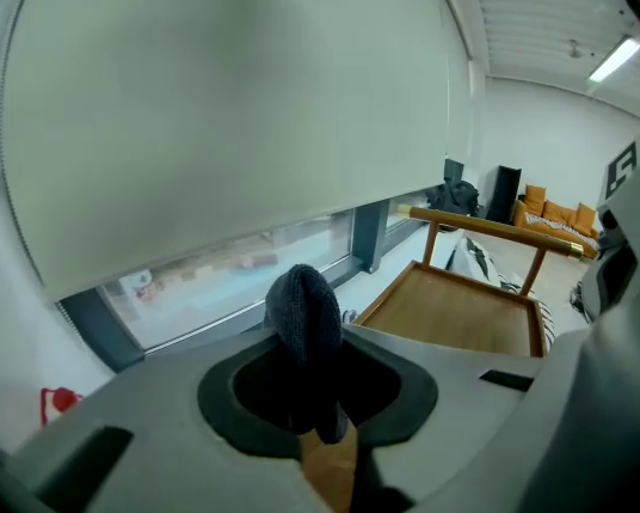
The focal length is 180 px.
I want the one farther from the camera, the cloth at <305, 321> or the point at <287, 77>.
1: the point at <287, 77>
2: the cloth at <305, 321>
1
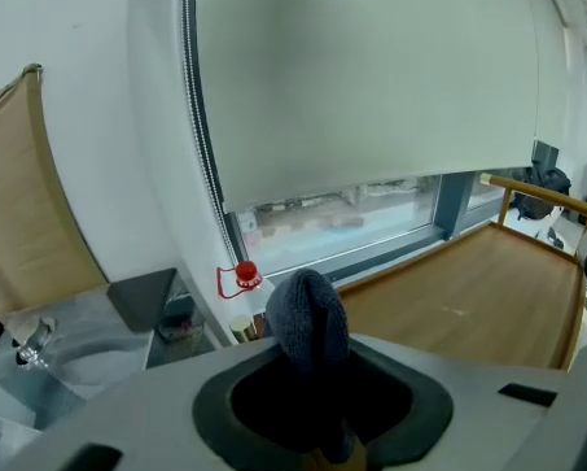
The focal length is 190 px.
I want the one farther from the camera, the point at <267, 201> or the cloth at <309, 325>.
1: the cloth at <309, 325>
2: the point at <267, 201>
2
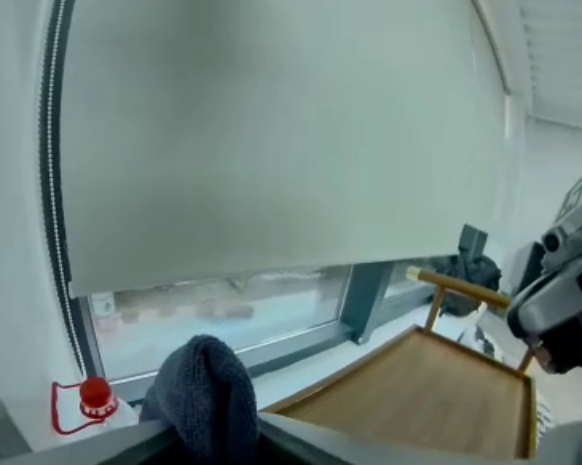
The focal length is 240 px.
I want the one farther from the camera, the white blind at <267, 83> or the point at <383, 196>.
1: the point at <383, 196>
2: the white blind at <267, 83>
1
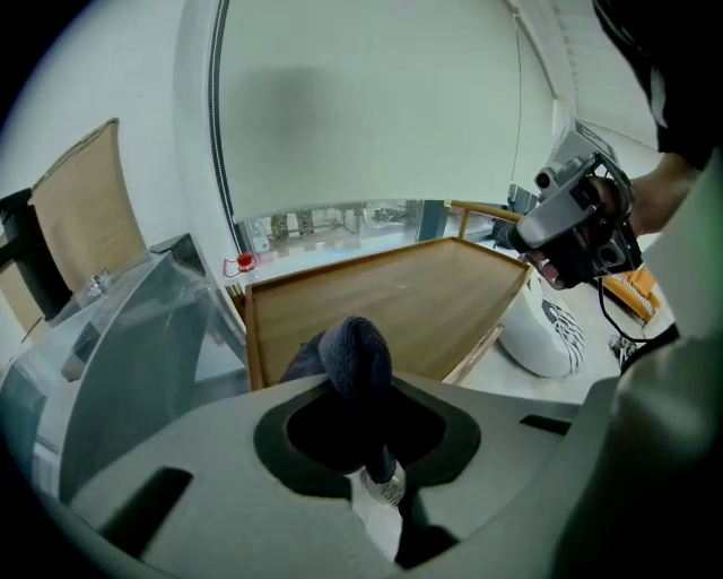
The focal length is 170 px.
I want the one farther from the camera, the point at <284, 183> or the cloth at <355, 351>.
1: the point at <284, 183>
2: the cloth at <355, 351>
1
